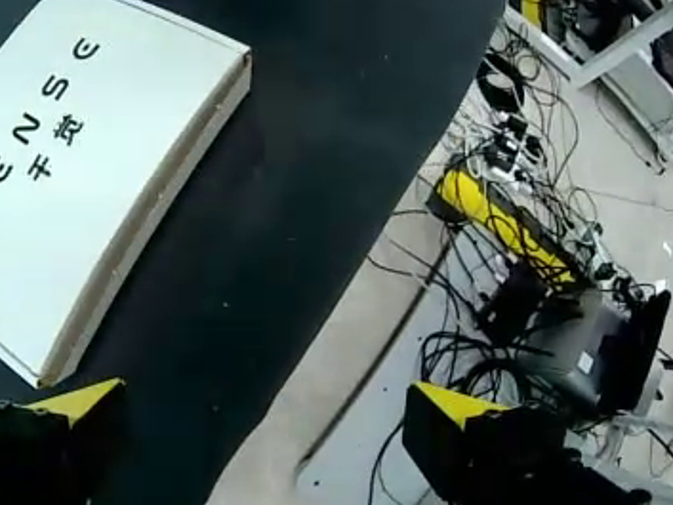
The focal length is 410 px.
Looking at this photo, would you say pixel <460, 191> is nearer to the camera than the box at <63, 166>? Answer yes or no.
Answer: No
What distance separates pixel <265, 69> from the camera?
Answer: The camera is 22.2 cm from pixel <265, 69>.
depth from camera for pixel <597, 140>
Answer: Close to 127.5 cm.
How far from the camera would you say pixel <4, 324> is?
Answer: 14.2 cm, roughly.
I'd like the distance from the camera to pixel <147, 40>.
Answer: 17.0 cm.
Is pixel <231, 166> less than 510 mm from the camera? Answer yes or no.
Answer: Yes
